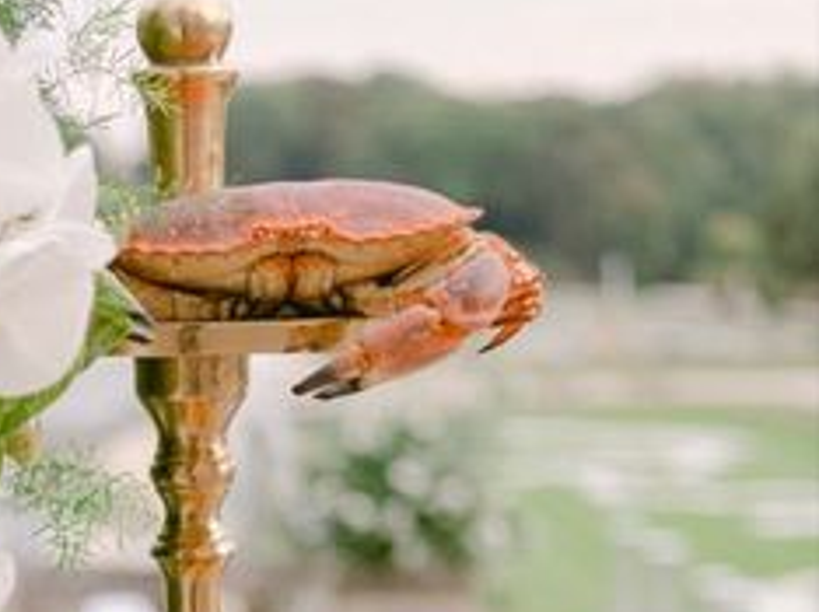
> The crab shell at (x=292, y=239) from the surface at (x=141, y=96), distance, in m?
I'd say 0.15 meters.
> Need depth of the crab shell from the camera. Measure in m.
It's about 2.26 meters away.
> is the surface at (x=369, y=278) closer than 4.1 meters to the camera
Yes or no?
yes
